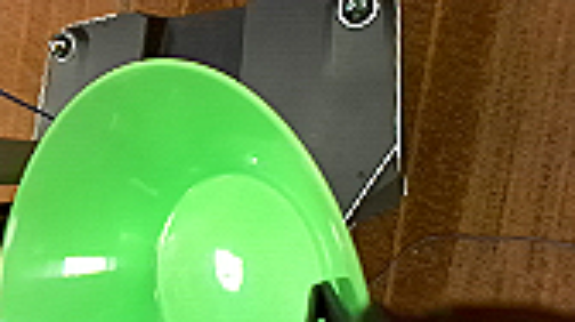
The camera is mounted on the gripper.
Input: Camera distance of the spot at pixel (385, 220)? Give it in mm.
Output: 666
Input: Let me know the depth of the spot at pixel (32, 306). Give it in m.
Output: 0.160
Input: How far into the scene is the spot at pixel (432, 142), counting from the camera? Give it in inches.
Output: 25.5
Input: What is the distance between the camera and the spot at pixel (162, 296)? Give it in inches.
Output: 7.1
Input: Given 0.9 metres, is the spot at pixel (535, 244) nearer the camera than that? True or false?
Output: True
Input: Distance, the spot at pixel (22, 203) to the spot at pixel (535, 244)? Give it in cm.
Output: 76.7
